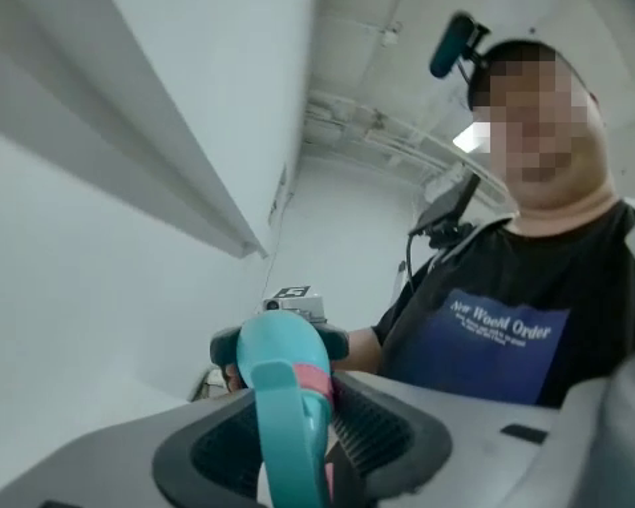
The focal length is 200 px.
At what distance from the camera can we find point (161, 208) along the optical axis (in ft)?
1.62

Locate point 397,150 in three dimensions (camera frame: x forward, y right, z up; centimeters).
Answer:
(238.3, 102.5, 130.9)

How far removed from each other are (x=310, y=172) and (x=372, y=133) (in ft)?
3.02

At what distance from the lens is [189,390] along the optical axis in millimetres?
972

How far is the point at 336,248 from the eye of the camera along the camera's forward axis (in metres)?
2.57

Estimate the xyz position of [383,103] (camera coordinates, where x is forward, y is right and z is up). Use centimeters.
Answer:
(191.3, 73.3, 163.6)

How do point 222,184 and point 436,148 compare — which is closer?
point 222,184

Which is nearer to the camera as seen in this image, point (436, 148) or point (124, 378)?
point (124, 378)

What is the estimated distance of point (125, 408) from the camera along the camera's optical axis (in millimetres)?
312

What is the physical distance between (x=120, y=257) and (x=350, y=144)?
2813mm

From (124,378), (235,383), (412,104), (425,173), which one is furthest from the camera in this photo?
(425,173)

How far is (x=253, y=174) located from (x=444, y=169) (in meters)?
2.66

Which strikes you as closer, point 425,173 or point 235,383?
point 235,383

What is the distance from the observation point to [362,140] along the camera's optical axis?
2327mm

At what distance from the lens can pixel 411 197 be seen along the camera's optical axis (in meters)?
2.90

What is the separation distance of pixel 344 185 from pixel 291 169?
2.762 feet

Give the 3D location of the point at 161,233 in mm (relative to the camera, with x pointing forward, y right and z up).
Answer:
(521, -483, 76)

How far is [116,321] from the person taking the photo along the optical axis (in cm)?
35.9

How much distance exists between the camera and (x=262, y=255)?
214.6cm

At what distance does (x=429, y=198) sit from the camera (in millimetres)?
2623

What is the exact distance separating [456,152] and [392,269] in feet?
5.32

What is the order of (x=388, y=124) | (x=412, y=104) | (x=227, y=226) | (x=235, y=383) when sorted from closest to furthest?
(x=235, y=383), (x=227, y=226), (x=412, y=104), (x=388, y=124)

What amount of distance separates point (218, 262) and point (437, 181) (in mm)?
2813
